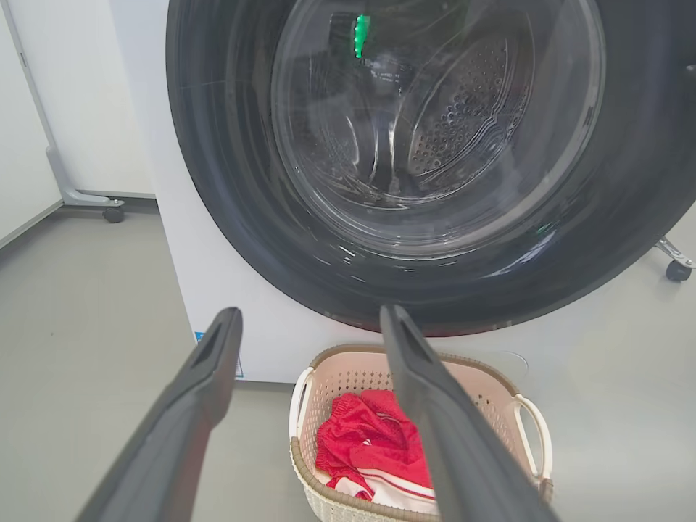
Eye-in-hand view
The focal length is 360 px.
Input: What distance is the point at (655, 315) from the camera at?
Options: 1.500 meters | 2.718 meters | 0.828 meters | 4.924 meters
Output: 0.828 meters
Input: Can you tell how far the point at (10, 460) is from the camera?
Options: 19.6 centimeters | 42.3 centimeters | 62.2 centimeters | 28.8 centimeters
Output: 42.3 centimeters
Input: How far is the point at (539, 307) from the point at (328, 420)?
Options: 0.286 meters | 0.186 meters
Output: 0.286 meters
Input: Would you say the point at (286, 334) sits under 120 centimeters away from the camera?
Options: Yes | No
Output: Yes
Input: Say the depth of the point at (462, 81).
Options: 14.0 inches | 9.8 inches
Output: 14.0 inches
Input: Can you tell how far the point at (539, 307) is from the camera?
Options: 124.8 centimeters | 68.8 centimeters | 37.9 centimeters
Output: 37.9 centimeters
